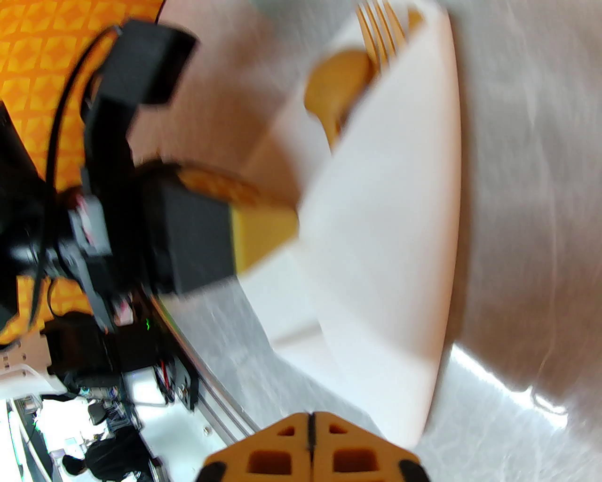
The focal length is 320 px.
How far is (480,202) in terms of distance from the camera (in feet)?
0.340

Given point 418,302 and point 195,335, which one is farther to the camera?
point 195,335

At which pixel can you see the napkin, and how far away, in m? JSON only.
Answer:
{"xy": [390, 236], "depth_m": 0.126}

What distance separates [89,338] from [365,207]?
305 millimetres

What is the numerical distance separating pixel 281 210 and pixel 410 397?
0.107 metres

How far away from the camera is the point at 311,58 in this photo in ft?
0.495

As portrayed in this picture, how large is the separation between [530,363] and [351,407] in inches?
3.87

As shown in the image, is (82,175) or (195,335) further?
(195,335)

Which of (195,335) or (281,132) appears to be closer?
(281,132)

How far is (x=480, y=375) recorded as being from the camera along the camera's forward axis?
0.107 metres

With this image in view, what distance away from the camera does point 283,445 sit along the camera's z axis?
2.71 inches

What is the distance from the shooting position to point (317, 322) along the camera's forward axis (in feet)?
0.542

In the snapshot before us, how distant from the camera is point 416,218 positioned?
0.116 metres

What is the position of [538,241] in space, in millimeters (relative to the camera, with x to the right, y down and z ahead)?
(84, -6, 89)

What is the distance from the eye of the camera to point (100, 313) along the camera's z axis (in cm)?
12.1

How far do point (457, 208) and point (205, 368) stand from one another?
0.841 ft

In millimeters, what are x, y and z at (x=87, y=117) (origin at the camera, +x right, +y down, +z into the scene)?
(-102, -66, 108)

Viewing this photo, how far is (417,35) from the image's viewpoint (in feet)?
0.327
